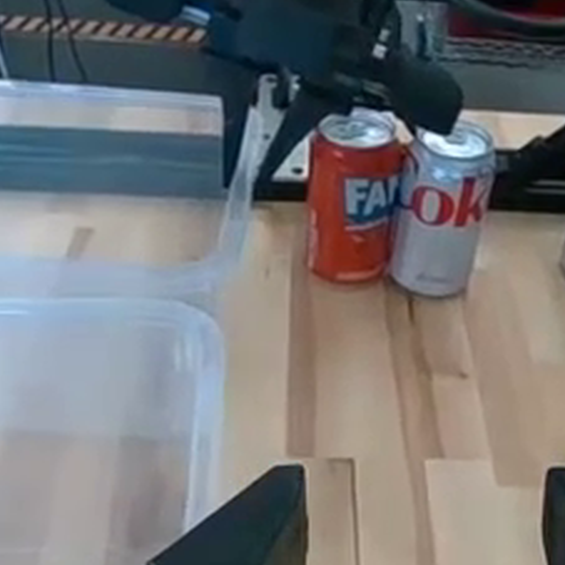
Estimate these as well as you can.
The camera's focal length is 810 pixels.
If you stuck a marker halfway between the red can located at <357, 153> and the silver soda can located at <444, 190>, which side of the marker would the silver soda can located at <444, 190> be on, left or right?
Right.
To give the silver soda can located at <444, 190> more sideways clearance from the red can located at <357, 153>, which way should the silver soda can located at <444, 190> be slid in the image, left or right?
Right.
